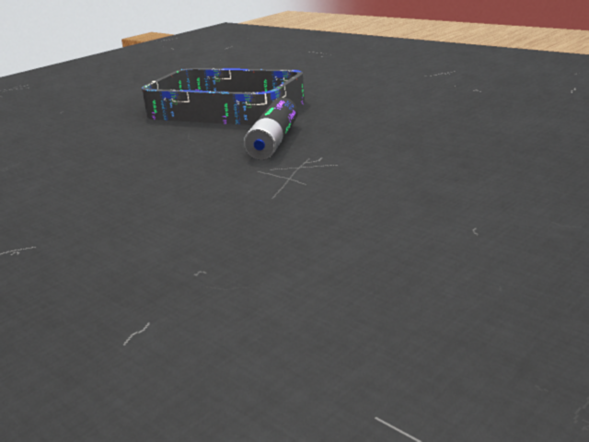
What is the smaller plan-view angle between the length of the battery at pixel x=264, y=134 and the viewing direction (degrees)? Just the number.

14

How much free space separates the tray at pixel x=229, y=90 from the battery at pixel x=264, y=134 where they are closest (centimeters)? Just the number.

0.4

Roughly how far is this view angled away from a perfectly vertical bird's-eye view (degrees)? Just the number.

65

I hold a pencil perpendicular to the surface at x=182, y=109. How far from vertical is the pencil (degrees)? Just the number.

90

